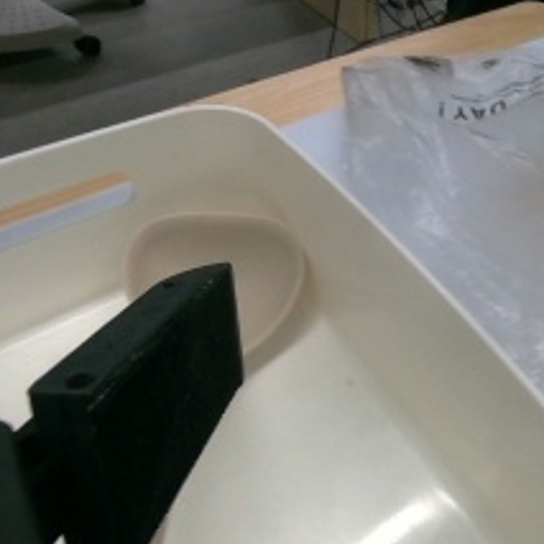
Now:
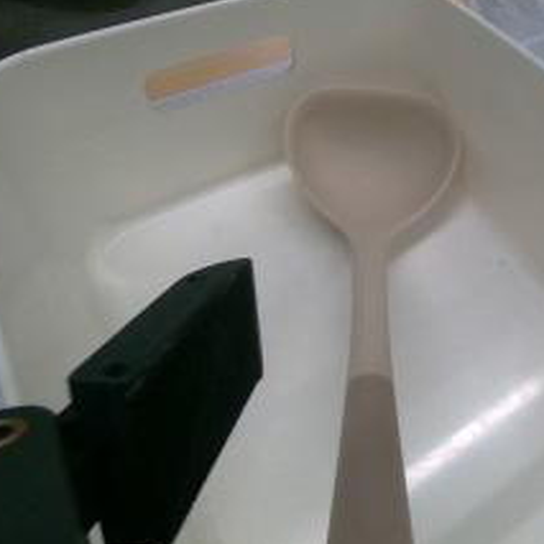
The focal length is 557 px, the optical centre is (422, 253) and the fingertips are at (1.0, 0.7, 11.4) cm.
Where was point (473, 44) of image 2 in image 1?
[295, 174]
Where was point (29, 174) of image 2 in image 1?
out of view
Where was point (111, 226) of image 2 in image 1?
out of view
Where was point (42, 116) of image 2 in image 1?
out of view
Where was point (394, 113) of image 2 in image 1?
[237, 237]
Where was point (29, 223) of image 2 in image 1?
out of view
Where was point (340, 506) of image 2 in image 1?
out of view
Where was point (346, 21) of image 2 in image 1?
[183, 152]
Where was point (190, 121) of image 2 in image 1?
[22, 260]
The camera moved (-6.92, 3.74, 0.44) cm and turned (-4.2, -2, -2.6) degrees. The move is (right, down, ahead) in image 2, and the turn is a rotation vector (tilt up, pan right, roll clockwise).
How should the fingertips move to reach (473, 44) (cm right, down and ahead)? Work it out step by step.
Match in image 1: (295, 174)
Lens distortion: small
Without the rotation = (295, 174) rotated by (4.2, 2, 2.6) degrees = (318, 127)
Parallax in x = 318 - 473 = -155 px
Pixels from centre = 318 - 422 = -104 px
Depth = (focal length * move right - pixels from centre * move ahead) / parallax = (557 * (-6.92) - (-104) * 0.44) / (-155) = (-3854.44 - (-45.76)) / (-155) = -3808.68 / (-155) = 24.6 cm
Right of the camera = (x - centre x) * depth / focal length = (473 - 422) * 24.6 / 557 = 2.3 cm
Down from the camera = (y - centre y) * depth / focal length = (44 - 253) * 24.6 / 557 = -9.2 cm
From the fingertips = (right, down, depth) - fingertips = (2.3, -9.2, 24.6) - (1.0, 0.7, 11.4) = (1.3, -9.9, 13.2) cm
Between the fingers? no
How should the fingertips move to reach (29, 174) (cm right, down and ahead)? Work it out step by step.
Match in image 1: out of view, so can't triangulate
Depth by eye ≈ 21.6 cm
Right of the camera ≈ -15.4 cm
Down from the camera ≈ -3.1 cm
From the fingertips = (right, down, depth) - fingertips = (-15.4, -3.1, 21.6) - (1.0, 0.7, 11.4) = (-16.4, -3.8, 10.2) cm
Between the fingers? no
